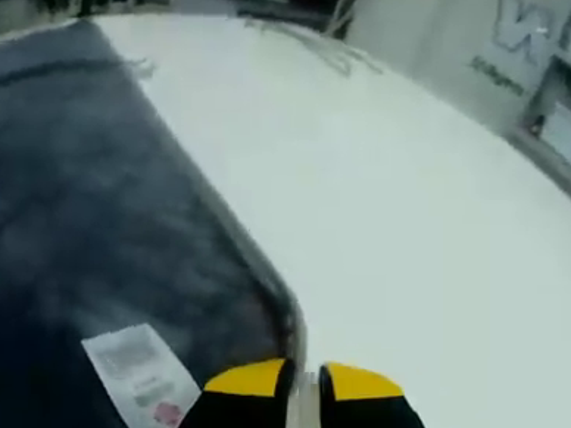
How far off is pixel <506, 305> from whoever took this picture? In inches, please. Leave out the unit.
7.3

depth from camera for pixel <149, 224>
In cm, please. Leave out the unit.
15.6

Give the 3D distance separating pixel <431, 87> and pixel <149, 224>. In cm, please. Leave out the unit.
267.9

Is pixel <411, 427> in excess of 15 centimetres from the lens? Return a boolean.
false

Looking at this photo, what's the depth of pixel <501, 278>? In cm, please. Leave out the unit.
20.8

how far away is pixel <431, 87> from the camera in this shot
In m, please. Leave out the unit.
2.247

